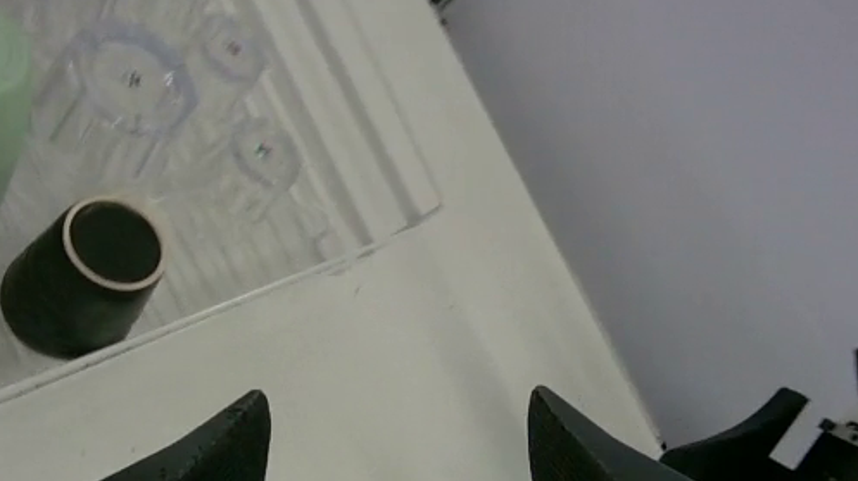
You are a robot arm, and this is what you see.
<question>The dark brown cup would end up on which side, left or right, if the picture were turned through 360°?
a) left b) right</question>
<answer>a)</answer>
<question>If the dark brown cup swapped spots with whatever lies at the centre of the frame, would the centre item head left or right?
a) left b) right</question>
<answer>a)</answer>
